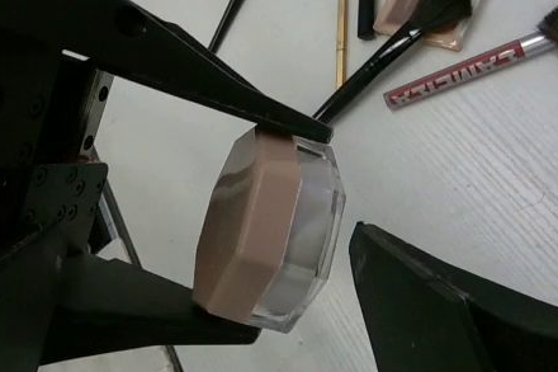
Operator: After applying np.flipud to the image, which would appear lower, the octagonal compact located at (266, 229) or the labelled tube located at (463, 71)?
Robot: The labelled tube
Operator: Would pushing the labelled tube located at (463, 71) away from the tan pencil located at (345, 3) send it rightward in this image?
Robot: Yes
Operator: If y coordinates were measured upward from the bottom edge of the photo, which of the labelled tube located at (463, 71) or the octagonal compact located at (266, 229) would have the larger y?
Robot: The labelled tube
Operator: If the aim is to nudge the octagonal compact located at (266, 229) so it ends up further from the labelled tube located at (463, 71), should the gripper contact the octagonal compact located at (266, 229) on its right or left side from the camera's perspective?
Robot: Right
